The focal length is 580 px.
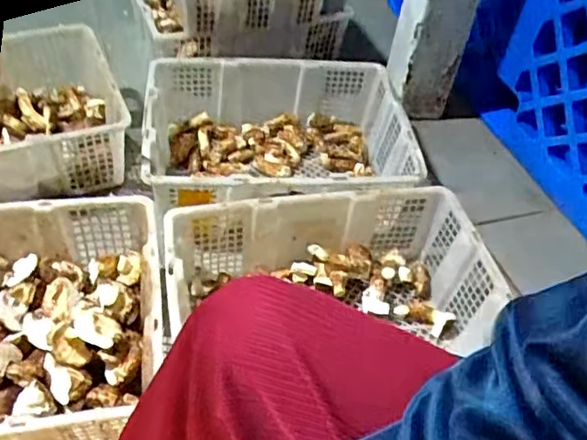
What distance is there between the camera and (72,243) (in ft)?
2.91

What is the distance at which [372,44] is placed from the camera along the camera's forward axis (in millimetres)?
1571

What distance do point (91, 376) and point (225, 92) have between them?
65.5 centimetres

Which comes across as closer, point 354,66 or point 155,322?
point 155,322

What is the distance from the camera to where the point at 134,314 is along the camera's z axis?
868 millimetres

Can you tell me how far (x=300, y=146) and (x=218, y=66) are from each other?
8.72 inches

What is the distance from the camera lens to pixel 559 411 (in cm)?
30.0

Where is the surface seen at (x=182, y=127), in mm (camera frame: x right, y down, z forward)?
(-224, -186, 1163)

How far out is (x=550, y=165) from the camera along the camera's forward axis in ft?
4.00

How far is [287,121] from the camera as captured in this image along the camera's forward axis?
1163mm

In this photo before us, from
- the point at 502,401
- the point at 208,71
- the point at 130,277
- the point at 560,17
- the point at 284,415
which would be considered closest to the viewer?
the point at 502,401

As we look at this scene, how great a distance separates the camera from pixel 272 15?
4.066 ft

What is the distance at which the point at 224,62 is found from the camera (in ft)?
3.65

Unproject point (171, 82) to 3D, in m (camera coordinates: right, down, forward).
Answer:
(-0.237, -0.268, 1.123)

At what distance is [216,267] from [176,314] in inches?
8.00

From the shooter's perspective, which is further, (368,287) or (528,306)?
(368,287)

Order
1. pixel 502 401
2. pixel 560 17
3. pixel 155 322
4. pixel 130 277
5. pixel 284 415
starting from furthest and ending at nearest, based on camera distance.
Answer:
pixel 560 17 > pixel 130 277 > pixel 155 322 > pixel 284 415 > pixel 502 401

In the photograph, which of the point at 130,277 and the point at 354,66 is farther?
the point at 354,66

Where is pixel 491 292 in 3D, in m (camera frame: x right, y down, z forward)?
(0.292, 0.106, 0.852)

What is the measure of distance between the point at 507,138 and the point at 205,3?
2.294 ft

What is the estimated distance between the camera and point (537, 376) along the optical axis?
30.1 centimetres

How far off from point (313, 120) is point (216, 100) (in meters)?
0.20

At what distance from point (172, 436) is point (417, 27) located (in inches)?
34.56
